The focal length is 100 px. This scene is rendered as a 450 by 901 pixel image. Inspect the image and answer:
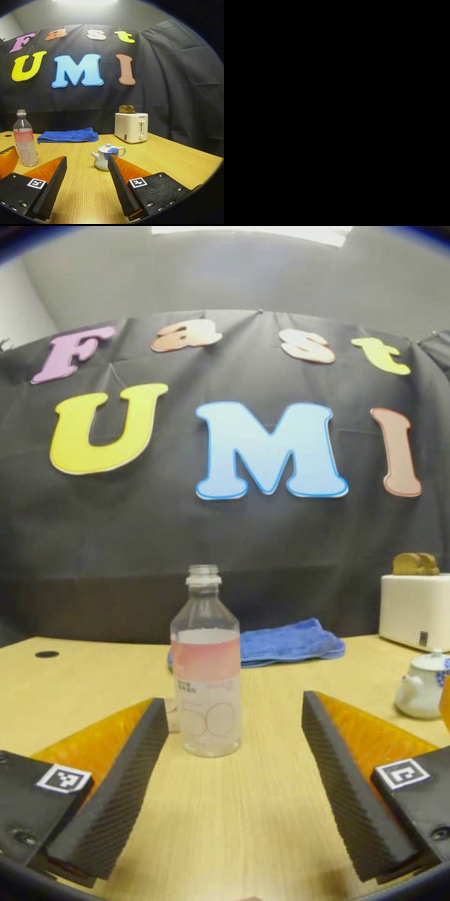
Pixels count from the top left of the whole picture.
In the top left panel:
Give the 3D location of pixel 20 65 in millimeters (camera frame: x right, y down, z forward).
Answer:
(-686, -443, 456)

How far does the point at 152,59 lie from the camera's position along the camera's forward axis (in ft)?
2.564

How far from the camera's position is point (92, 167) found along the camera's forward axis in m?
0.256

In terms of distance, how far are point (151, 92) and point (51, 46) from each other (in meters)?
0.968

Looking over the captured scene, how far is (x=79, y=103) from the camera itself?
0.621m

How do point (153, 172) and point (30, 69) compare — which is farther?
point (30, 69)

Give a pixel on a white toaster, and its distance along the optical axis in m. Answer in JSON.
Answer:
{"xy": [131, 127], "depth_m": 0.481}

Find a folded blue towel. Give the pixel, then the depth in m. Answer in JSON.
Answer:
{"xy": [67, 135], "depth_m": 0.500}

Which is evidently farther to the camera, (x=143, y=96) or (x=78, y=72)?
(x=143, y=96)

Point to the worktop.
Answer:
[167, 155]

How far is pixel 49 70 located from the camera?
0.550 m

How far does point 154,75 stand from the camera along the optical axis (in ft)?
2.537

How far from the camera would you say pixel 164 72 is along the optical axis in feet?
2.460

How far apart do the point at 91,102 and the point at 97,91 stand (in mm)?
99

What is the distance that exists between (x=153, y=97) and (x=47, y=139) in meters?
0.827

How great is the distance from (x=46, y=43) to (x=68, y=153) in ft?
3.310

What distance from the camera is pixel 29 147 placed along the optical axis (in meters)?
0.189

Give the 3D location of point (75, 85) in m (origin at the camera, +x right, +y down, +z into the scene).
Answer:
(-0.237, -0.202, 0.607)

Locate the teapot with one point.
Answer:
(106,156)

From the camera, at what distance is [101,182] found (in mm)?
184

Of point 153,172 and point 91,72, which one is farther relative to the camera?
point 91,72

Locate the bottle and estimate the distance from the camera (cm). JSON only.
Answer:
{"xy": [24, 144], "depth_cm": 17.9}
